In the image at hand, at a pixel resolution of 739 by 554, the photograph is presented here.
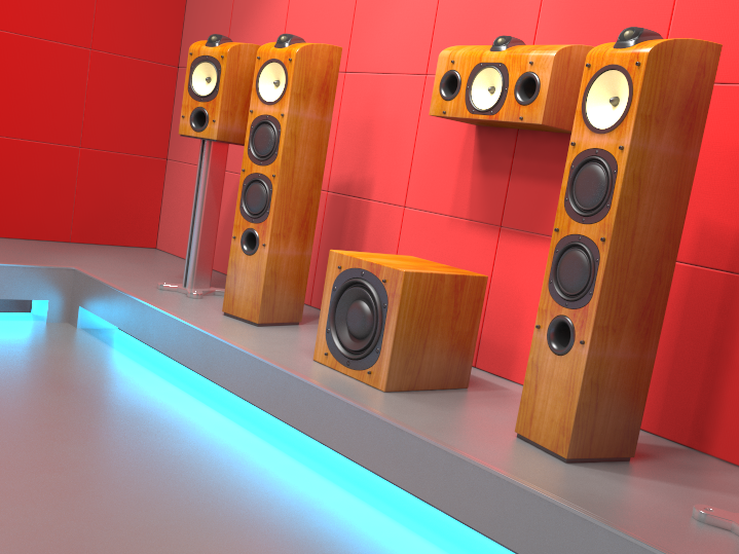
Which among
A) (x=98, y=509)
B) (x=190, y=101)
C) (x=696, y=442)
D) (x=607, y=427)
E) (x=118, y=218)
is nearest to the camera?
(x=98, y=509)

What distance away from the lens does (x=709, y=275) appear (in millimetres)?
2548

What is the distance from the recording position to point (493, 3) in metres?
3.21

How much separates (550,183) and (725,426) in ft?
3.09

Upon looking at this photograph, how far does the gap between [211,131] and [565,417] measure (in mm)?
2011

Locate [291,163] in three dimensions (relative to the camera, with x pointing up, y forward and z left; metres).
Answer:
(0.40, 3.28, 0.28)

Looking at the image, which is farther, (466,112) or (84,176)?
(84,176)

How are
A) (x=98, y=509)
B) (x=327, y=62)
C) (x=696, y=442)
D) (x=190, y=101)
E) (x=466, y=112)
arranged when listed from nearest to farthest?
(x=98, y=509)
(x=696, y=442)
(x=466, y=112)
(x=327, y=62)
(x=190, y=101)

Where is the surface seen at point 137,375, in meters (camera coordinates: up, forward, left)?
(-0.36, 3.32, 0.86)

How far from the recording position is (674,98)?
2.17 m

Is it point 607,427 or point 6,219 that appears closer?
point 607,427

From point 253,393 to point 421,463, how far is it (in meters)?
0.78

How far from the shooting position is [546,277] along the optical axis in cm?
233

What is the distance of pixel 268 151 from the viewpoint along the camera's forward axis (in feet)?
10.7

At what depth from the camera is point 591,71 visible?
2.26 meters

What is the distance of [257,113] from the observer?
3.31 metres

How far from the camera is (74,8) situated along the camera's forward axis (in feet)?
15.0

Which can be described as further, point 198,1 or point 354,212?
point 198,1

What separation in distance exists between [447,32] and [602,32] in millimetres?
692

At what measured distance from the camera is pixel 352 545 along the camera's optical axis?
214 cm

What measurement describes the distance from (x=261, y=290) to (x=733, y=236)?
159 centimetres

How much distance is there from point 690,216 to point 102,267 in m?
2.59

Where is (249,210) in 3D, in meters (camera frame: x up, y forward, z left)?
(0.24, 3.34, 0.44)
